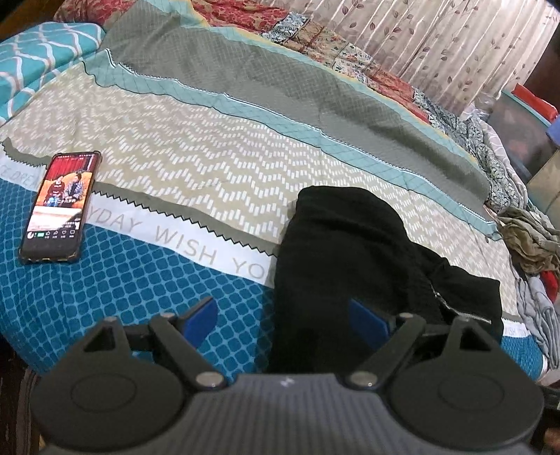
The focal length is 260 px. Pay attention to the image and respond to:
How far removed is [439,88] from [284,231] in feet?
4.978

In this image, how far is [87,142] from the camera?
0.271 meters

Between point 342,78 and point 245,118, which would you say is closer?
point 245,118

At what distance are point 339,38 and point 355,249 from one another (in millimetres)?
1018

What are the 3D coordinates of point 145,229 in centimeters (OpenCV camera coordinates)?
(-13.9, -1.1, 23.1)

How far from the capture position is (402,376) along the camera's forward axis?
57mm

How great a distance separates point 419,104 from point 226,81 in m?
0.889

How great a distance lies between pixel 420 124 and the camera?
2.267 feet

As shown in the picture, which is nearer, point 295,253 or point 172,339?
point 172,339

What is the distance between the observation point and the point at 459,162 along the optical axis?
69.8 cm

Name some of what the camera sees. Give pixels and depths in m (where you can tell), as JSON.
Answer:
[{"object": "phone", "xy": [60, 207]}, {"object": "bed", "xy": [158, 280], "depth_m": 0.205}]

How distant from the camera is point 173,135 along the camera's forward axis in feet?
1.124

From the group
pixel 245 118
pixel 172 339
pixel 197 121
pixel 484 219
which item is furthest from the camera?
pixel 484 219

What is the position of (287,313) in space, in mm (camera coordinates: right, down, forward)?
(1, 61, 213)

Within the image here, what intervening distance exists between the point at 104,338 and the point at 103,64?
66.4 cm

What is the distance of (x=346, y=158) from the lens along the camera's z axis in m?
0.516

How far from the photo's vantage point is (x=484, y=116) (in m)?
1.108

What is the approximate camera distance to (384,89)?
2.570ft
